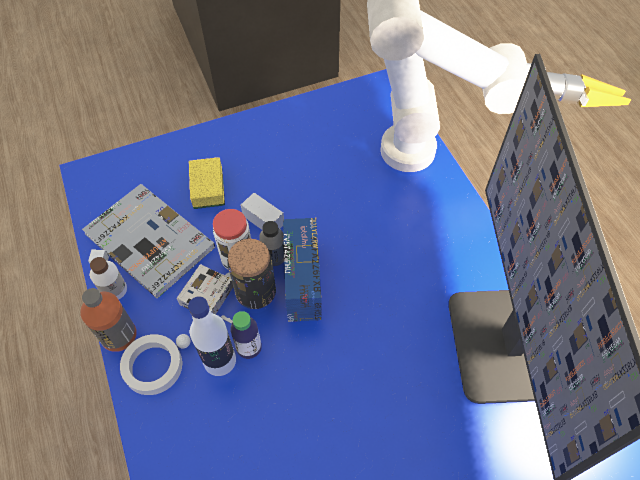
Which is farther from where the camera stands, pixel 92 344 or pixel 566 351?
pixel 92 344

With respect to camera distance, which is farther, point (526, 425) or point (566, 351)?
point (526, 425)

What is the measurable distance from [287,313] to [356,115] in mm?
558

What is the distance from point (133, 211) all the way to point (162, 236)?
0.309 feet

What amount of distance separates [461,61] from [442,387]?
60.1 centimetres

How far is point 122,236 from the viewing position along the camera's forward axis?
125.8cm

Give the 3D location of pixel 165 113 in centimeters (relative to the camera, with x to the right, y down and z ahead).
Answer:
(-63.3, -51.8, 250.4)

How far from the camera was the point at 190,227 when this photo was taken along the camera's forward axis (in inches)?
49.95

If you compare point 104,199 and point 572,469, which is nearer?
point 572,469

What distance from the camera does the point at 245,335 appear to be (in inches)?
41.55

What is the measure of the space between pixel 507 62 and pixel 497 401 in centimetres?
64.0

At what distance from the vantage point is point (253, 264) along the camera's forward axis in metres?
1.078

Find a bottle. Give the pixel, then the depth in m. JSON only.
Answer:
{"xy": [107, 320], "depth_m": 1.049}

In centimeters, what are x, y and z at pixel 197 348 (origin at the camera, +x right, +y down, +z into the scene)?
(-20.5, 18.1, 102.2)

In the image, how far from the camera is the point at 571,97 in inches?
48.50

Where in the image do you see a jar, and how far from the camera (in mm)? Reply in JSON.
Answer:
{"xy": [252, 273], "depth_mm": 1070}

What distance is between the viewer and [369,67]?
2.641m

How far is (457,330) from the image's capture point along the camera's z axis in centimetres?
115.0

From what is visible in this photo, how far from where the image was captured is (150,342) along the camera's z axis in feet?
3.696
